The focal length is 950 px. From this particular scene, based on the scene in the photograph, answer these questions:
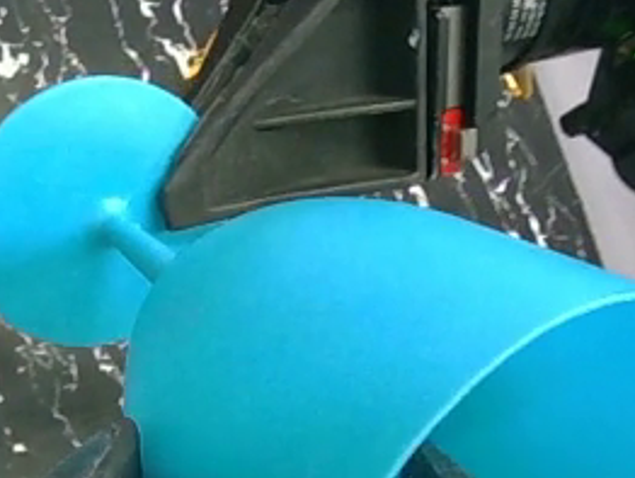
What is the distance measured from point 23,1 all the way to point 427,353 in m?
0.53

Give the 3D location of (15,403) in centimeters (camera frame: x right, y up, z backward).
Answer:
(-16.3, -8.9, -50.0)

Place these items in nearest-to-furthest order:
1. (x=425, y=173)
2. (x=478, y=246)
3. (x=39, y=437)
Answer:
(x=478, y=246) < (x=425, y=173) < (x=39, y=437)

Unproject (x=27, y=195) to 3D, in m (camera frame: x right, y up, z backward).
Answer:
(-0.073, 0.011, -0.238)

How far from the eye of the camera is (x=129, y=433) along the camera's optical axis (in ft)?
0.46

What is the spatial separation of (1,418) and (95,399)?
0.06 metres

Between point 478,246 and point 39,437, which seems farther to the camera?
point 39,437

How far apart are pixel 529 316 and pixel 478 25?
0.578 ft

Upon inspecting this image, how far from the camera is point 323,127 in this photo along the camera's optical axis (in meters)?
0.27

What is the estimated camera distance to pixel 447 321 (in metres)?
0.12

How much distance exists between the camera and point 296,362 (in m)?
0.12

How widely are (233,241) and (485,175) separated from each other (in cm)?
68.6

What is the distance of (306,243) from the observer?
0.15 m

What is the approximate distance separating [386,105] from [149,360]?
0.14 metres

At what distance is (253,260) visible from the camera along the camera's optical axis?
0.15 m

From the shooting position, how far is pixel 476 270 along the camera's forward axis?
129 mm

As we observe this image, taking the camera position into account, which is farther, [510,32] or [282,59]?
[510,32]

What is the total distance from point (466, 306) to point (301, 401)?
24mm

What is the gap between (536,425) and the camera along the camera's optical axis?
6.76 inches

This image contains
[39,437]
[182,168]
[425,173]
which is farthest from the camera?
[39,437]

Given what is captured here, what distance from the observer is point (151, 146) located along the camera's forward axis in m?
0.25

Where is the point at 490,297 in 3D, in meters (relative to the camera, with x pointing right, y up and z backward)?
(0.022, -0.008, -0.121)
